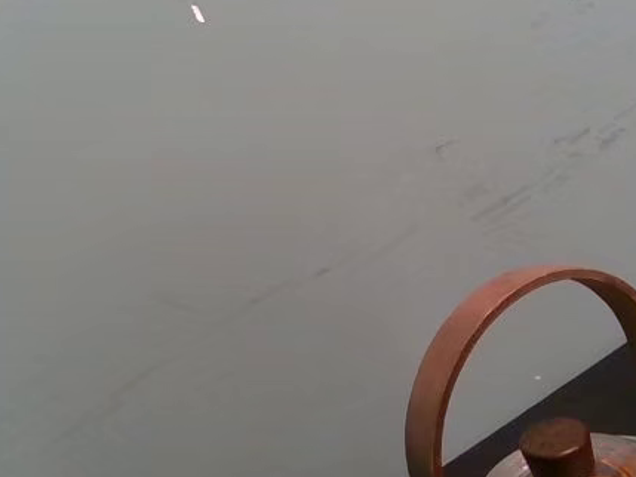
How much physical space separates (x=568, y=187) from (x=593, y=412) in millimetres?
173

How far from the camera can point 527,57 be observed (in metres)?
0.432

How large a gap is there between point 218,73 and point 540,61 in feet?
0.767

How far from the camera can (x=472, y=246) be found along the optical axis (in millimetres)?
441

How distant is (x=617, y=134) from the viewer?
0.457 meters

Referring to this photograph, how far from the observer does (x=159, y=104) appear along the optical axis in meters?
0.384

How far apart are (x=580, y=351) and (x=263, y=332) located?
0.862 ft

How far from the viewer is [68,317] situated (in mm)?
390

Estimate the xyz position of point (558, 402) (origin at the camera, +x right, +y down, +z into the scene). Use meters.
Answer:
(0.191, 0.131, 0.452)

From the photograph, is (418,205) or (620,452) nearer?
(620,452)

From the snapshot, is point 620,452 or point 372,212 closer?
point 620,452

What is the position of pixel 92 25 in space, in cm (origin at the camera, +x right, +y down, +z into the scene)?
(-13.7, -12.9, 37.2)

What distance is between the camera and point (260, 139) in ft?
1.310

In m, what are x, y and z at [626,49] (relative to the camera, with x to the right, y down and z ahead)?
(0.237, -0.145, 0.449)

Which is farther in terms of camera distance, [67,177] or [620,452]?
[67,177]

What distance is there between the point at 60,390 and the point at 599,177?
0.428 m

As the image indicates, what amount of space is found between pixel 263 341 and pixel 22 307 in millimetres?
157

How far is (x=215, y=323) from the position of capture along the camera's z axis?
0.407m

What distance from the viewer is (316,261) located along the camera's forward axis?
0.416 m

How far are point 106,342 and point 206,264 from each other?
8.5 cm

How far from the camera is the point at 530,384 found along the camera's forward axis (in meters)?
0.464
